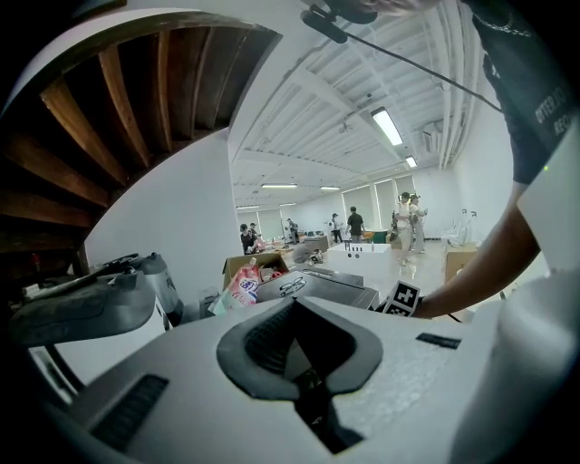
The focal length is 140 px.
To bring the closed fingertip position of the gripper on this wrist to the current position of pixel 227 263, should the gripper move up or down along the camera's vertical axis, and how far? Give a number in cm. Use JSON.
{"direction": "down", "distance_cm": 21.6}

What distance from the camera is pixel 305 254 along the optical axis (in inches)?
183.95

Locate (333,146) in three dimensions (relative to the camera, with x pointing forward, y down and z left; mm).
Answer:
(2617, -1823, -916)

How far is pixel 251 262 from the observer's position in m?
0.57

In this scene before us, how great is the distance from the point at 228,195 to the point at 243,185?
2941 millimetres

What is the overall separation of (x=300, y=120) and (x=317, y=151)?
122.0cm

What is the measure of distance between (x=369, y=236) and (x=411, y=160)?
118.42 inches

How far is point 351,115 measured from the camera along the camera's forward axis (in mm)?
1361

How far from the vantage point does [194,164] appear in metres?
1.27

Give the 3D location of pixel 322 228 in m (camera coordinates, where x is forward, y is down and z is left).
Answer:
(5.389, -0.059, -1.224)

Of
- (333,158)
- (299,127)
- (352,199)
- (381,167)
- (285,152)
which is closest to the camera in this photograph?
(299,127)

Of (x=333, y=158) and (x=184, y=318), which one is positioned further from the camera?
(x=333, y=158)

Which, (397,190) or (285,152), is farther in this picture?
(397,190)

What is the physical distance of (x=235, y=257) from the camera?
42.94 inches

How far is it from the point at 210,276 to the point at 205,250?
31.7cm

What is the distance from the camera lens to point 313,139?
2.29 meters

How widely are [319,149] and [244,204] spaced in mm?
3805

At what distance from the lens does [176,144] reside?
1056mm

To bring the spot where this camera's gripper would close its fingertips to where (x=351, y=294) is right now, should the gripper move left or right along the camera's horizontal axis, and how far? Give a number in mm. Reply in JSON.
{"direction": "right", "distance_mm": 226}

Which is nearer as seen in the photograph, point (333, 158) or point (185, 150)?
point (185, 150)

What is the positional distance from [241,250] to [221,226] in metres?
0.40

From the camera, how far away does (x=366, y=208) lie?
4694 millimetres

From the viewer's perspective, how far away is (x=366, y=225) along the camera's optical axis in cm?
474.7

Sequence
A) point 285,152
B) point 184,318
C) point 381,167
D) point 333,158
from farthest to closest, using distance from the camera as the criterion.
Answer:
point 381,167, point 333,158, point 285,152, point 184,318

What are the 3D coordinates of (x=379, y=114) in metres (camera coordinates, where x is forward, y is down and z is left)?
(1.148, -1.366, -1.032)

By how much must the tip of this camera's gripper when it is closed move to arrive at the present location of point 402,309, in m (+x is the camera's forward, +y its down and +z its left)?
(0.129, 0.132, -0.251)

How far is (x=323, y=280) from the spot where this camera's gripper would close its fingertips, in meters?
0.60
